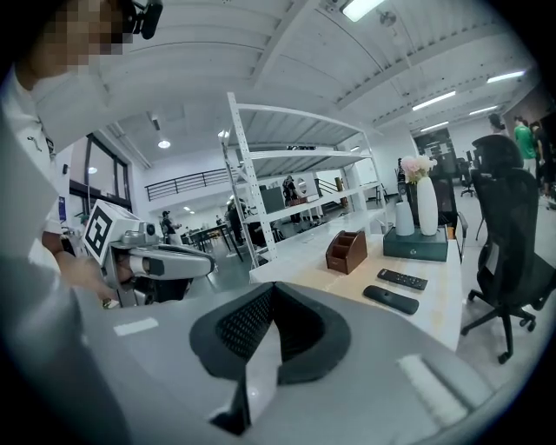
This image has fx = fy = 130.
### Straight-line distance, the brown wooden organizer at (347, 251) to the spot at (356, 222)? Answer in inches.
50.4 in

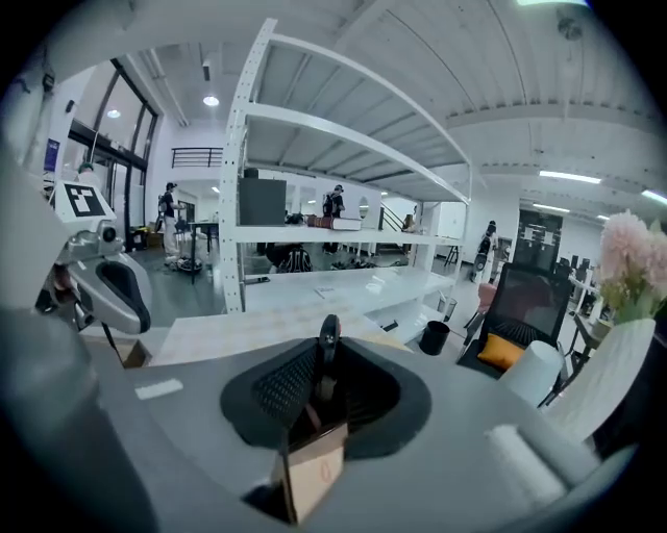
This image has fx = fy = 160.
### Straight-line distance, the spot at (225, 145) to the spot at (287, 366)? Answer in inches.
23.0 in

